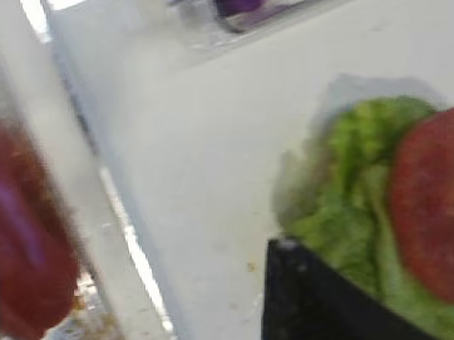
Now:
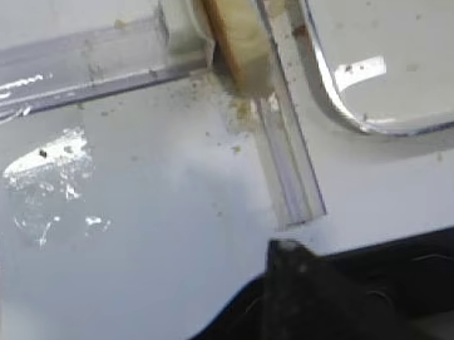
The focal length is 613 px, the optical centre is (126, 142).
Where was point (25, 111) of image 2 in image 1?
out of view
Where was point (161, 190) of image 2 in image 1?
out of view
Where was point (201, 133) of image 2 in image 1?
out of view
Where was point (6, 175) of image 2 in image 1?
out of view
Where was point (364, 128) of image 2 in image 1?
out of view
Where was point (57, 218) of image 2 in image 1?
out of view
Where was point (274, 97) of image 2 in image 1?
out of view
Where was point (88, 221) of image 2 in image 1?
out of view
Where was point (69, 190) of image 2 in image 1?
out of view
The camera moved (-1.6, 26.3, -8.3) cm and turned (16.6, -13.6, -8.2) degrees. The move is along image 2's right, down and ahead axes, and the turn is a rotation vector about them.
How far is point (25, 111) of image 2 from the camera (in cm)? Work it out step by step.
In image 1: out of view, so can't triangulate
Depth ≈ 30.5 cm
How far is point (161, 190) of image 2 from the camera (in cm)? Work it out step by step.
In image 1: out of view, so can't triangulate
Depth ≈ 29.2 cm
